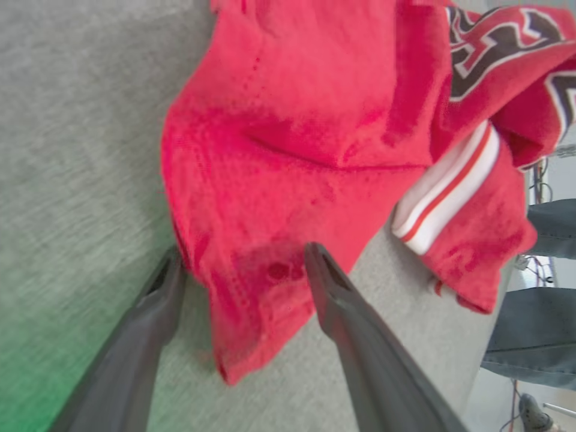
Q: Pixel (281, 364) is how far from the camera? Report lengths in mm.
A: 123
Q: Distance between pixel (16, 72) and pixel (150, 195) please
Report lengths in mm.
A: 50
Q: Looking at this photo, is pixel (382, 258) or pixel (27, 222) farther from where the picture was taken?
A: pixel (382, 258)
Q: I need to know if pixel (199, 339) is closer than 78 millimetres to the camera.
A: no
